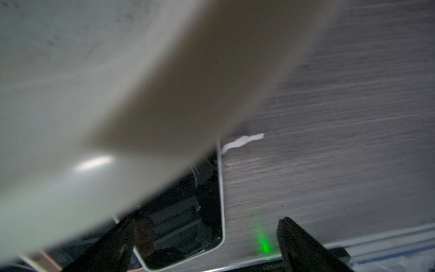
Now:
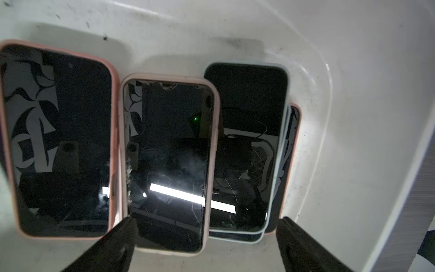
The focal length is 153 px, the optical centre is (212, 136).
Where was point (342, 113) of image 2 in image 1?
out of view
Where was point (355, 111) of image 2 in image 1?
out of view
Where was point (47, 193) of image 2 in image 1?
out of view
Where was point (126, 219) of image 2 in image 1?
on the gripper
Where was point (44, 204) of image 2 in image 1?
out of view
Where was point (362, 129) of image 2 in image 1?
out of view
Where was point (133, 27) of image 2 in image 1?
out of view
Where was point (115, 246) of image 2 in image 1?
on the gripper
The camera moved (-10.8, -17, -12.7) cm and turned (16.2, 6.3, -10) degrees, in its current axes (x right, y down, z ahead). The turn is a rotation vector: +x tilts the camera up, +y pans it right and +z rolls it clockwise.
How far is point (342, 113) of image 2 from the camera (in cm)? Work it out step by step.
Match in image 1: out of view, so can't triangulate
Depth by eye ≈ 15.3 cm
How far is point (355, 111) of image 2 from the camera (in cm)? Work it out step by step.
Match in image 1: out of view, so can't triangulate
Depth by eye ≈ 14.3 cm
